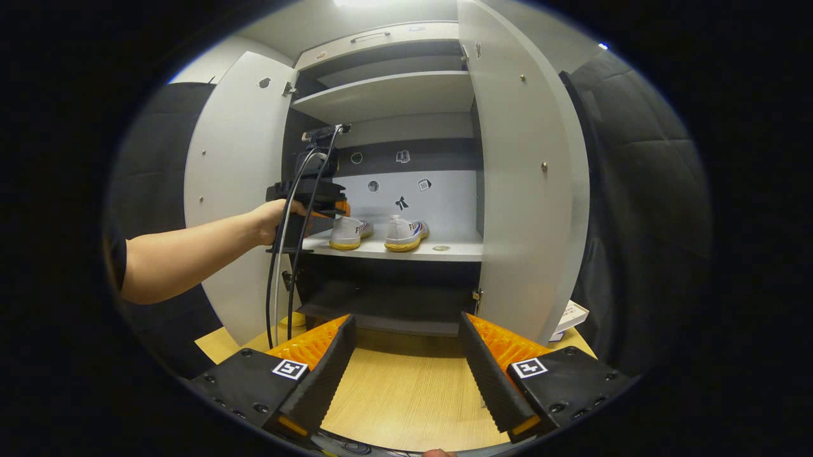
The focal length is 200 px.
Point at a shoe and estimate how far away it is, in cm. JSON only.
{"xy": [408, 232], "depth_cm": 38.7}
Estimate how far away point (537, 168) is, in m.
0.133
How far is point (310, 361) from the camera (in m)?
0.076
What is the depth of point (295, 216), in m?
0.298
